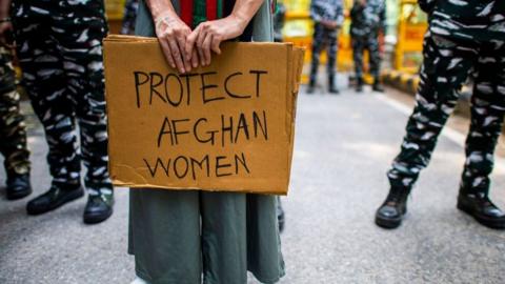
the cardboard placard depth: 5.7 ft
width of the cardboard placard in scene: 1.6 ft
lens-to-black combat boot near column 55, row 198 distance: 8.7 ft
